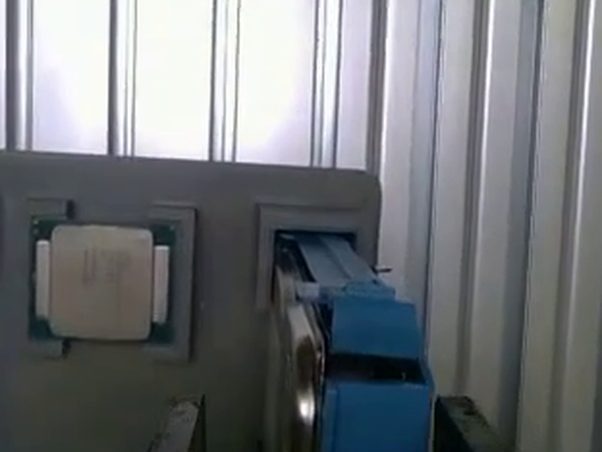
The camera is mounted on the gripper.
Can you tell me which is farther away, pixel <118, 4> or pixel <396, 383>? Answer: Pixel <118, 4>.
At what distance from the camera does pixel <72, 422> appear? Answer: 29.5 centimeters.
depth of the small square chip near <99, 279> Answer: 27.6 centimeters.
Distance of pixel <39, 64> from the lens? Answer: 28.5 centimeters.
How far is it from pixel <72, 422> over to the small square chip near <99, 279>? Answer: 6.2 centimeters.
